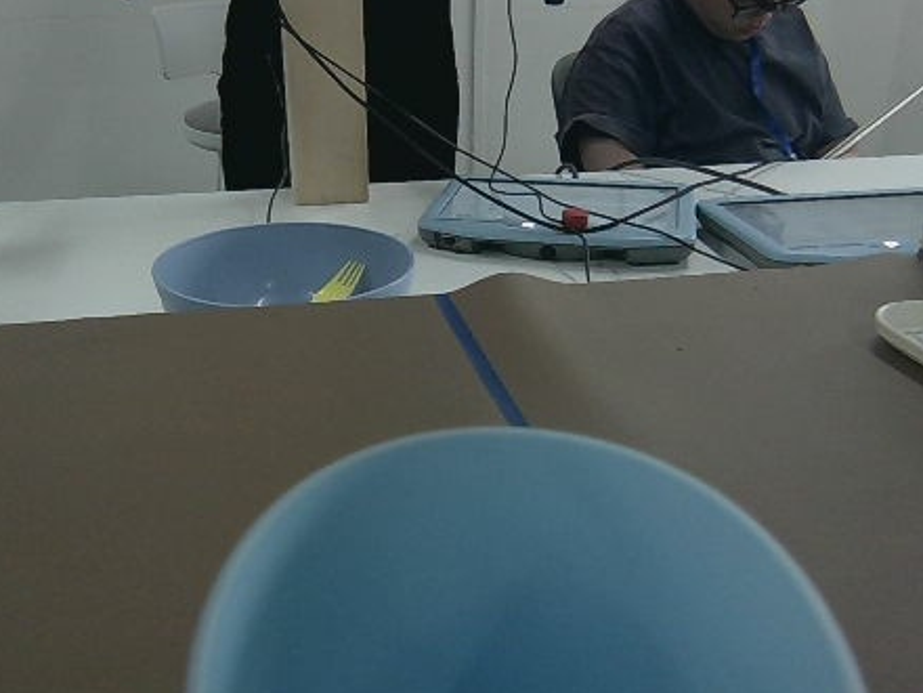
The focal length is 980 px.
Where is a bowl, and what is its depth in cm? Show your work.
Pixel: (269, 263)
Edges: (151, 272), (411, 255)
Size in pixels = sqrt((411 - 151)^2 + (272 - 255)^2) = 261 px
Actual size ≈ 19.6 cm
Depth = focal length * actual size / size in pixels = 980 * 19.6 / 261 = 73.6 cm
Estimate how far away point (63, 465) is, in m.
0.454
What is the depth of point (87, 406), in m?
0.509
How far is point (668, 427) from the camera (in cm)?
48.8
